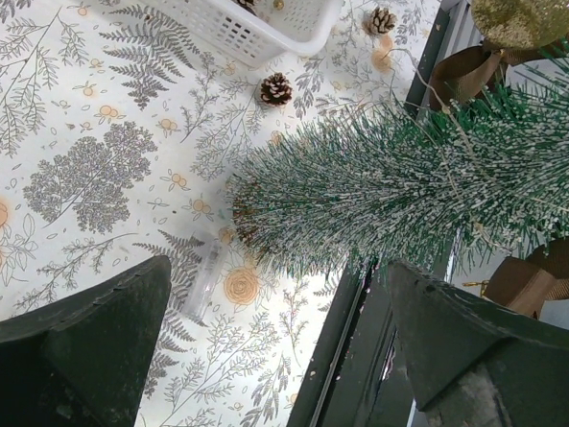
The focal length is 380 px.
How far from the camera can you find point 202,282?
1.237 ft

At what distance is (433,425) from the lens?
4.15 inches

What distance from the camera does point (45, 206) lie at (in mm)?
335

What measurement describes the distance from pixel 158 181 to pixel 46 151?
10.4cm

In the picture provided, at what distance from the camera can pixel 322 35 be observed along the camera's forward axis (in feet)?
1.29

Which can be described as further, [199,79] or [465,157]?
[199,79]

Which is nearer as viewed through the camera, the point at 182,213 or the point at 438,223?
the point at 438,223

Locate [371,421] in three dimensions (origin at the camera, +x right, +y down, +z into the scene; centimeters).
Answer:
(10.5, 25.0, 44.2)

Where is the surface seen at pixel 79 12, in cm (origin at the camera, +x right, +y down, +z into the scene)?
(-21.2, -20.7, 38.2)

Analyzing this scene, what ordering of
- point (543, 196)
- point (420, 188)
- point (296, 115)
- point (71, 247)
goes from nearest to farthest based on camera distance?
point (543, 196)
point (420, 188)
point (71, 247)
point (296, 115)

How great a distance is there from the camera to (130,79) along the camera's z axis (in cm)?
39.3

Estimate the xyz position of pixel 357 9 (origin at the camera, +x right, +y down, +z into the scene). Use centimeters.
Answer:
(11.2, -31.4, 57.6)

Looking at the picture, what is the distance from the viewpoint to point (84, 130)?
36.2cm

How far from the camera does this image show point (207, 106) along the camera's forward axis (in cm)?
42.8

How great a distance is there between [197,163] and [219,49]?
0.15 m

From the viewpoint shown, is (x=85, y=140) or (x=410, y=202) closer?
(x=410, y=202)

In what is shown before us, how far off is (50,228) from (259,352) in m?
0.24

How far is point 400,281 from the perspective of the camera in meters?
0.13

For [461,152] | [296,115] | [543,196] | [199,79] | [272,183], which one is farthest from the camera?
[296,115]

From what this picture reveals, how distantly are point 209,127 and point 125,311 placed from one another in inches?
13.57

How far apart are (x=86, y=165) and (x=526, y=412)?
1.253 ft

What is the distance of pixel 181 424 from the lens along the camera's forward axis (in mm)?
350

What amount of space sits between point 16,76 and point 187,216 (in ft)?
0.67
